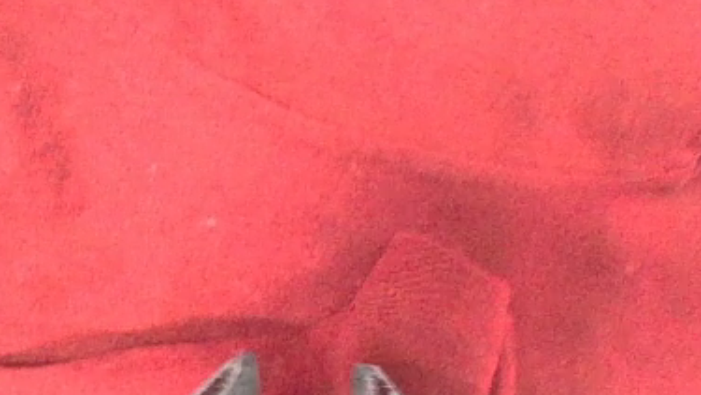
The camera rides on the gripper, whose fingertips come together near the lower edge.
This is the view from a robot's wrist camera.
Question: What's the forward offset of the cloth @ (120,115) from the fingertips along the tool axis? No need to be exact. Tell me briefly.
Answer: I'd say 3 inches.

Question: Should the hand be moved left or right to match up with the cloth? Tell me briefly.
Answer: Looks like left.

